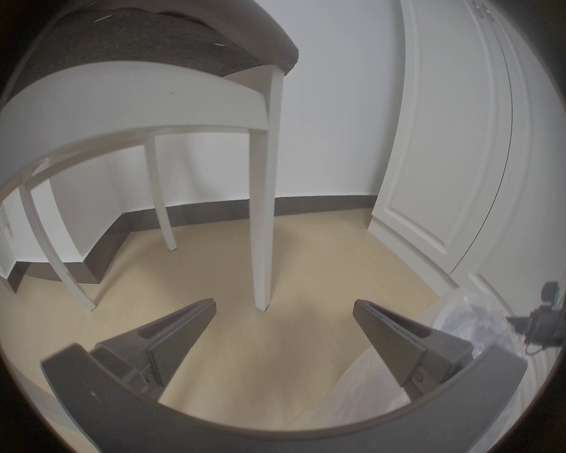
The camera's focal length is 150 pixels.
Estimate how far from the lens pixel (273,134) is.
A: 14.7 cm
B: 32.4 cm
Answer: A
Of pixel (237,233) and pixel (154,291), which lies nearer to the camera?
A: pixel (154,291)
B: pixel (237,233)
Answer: A
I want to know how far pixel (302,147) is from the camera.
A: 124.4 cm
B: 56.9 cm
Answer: B
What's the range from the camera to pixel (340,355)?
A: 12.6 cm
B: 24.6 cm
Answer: B
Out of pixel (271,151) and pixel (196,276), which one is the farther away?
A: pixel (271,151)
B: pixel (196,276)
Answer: B
